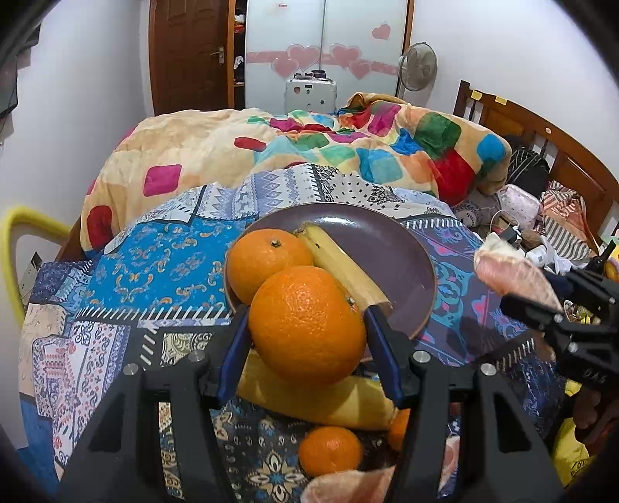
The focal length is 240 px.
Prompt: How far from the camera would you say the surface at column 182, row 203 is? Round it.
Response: ~37cm.

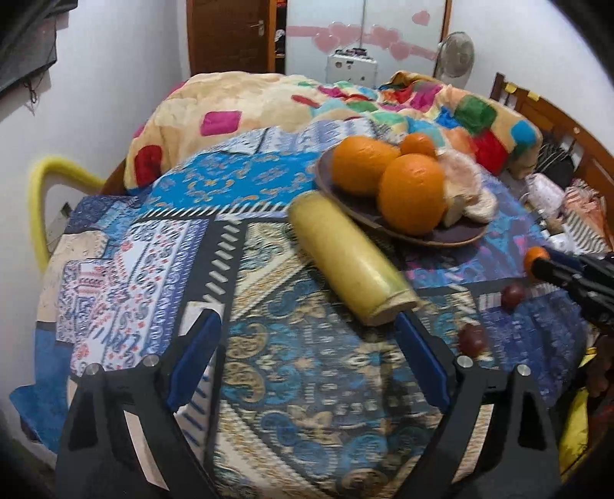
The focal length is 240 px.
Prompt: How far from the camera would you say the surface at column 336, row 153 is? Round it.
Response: ~19cm.

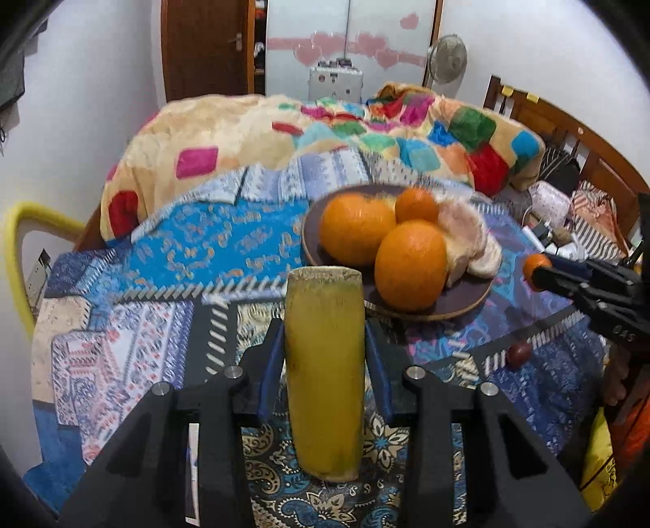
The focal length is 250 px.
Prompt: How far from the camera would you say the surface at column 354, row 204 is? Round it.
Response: ~19cm.

